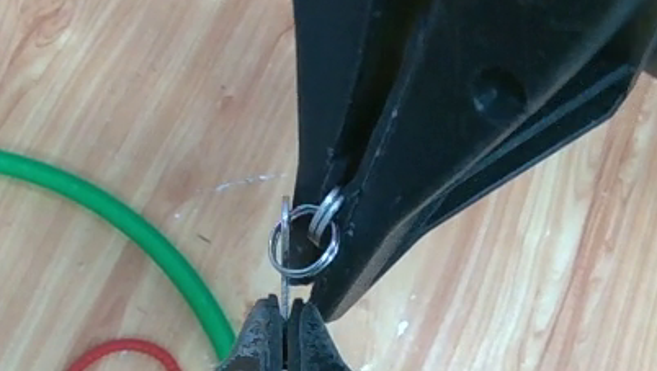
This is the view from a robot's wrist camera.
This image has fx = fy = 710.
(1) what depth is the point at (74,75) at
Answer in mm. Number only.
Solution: 351
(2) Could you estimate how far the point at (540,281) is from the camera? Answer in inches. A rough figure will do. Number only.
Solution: 14
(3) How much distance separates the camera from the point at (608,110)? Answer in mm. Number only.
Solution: 145
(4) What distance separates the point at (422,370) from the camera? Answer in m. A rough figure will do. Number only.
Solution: 0.33
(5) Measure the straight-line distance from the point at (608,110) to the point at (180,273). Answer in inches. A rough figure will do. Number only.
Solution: 9
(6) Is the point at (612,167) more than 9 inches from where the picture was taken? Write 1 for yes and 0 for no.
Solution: 1
